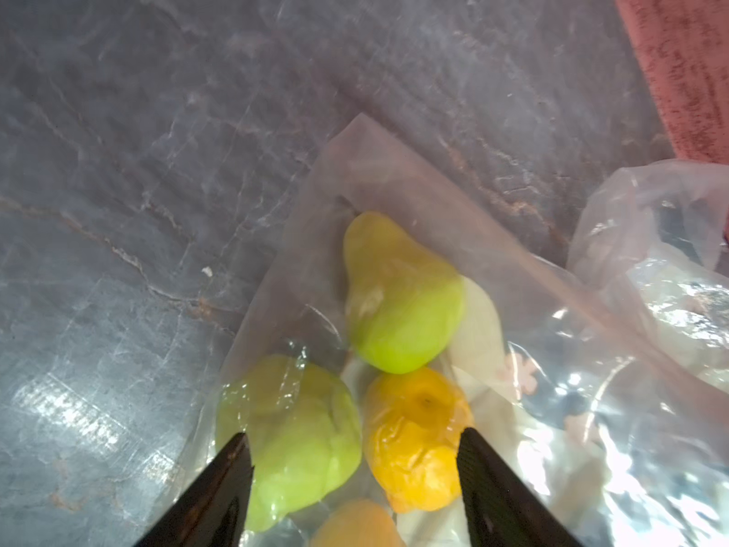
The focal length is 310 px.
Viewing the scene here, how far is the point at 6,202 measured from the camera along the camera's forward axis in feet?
0.43

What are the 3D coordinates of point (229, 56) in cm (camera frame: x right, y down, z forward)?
(-7.8, -11.7, 17.3)

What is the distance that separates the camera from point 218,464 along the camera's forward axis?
0.08 metres

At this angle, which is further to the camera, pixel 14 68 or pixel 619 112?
pixel 619 112

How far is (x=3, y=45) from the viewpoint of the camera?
13.1 cm

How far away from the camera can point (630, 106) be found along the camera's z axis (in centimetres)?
36.7

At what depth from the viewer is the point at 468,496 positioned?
89 millimetres

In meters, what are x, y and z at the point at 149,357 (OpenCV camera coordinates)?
(-0.112, 0.040, 0.156)

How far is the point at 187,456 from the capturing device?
0.536 ft

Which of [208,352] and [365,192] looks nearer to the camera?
[208,352]

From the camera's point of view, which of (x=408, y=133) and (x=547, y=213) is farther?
(x=547, y=213)

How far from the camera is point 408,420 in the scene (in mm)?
160

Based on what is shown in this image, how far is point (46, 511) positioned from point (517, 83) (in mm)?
413

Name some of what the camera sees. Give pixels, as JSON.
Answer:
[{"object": "green pear", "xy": [294, 427]}]

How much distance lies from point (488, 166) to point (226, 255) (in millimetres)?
219

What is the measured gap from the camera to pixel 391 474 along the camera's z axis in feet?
0.51

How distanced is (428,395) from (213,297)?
12.9 cm

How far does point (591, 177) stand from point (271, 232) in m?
0.34
